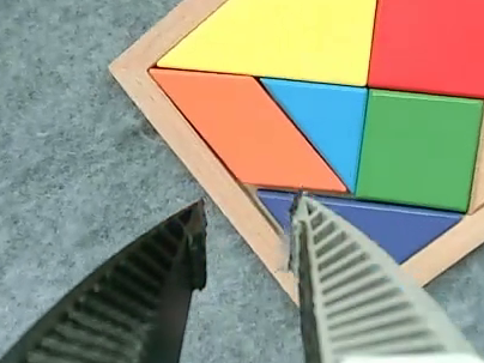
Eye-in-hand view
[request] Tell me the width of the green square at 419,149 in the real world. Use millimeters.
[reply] Around 35 millimeters
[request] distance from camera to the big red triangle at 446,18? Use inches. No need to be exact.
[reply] Around 7 inches
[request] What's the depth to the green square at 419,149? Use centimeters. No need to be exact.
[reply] Around 17 centimeters
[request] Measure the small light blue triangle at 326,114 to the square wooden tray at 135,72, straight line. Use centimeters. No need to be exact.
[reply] Around 6 centimeters
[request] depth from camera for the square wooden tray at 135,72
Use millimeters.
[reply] Around 179 millimeters
